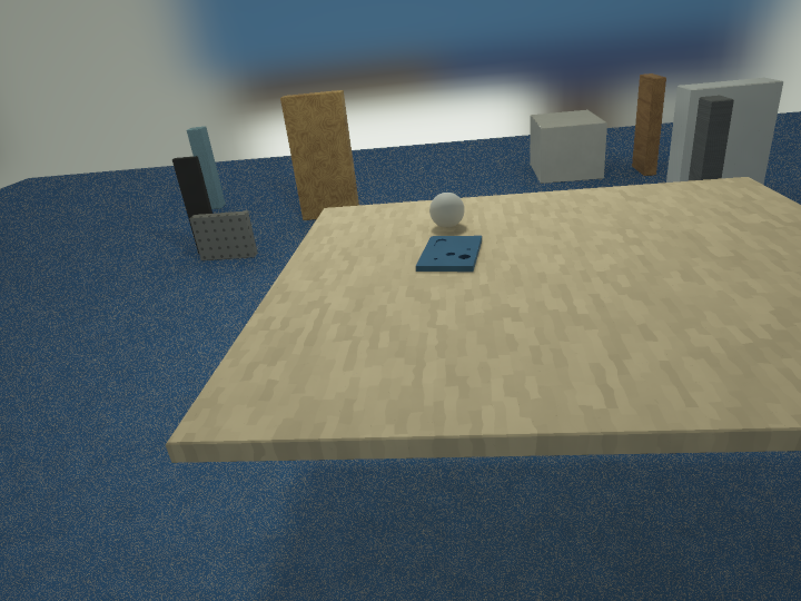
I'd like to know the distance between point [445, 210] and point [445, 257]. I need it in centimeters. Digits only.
16.4
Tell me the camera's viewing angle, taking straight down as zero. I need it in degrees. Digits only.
64
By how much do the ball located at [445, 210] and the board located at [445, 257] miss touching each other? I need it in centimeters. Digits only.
5.1
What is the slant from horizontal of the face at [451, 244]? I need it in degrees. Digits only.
1
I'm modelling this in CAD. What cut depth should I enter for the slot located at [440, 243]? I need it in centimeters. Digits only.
0.3
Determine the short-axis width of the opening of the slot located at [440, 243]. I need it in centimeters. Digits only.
2.0
